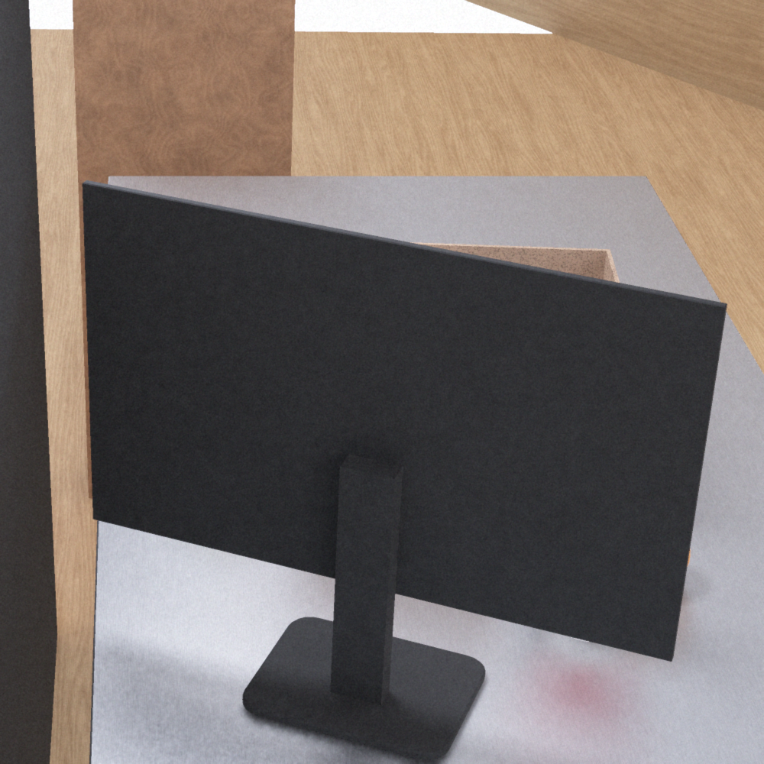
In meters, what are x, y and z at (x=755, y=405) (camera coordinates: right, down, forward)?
(0.497, 0.031, 2.513)

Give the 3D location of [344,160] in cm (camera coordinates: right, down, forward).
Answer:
(-11.0, -65.7, 559.8)

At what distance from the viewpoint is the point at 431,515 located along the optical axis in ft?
5.96

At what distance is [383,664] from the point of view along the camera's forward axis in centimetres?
188.8

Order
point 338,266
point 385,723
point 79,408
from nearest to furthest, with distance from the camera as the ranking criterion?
point 338,266 < point 385,723 < point 79,408

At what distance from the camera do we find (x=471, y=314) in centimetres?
170.3

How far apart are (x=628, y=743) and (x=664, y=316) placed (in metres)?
0.49

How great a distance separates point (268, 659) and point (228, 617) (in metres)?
0.10

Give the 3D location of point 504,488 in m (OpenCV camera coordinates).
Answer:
(0.115, 0.100, 1.776)

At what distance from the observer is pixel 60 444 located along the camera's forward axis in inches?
162.08

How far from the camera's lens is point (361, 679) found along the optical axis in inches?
75.01

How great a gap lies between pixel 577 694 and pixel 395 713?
197 mm

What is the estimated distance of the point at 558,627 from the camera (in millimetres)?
1827

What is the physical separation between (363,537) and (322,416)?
124 mm

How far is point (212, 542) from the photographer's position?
192.5 centimetres

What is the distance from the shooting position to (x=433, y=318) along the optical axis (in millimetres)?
1719

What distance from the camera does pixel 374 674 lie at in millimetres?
1896

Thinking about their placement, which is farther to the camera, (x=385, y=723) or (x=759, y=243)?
(x=759, y=243)

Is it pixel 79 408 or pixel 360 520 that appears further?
pixel 79 408

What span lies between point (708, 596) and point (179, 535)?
24.01 inches

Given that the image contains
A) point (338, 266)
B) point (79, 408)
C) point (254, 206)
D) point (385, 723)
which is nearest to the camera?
point (338, 266)

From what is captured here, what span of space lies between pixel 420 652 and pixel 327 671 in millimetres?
105
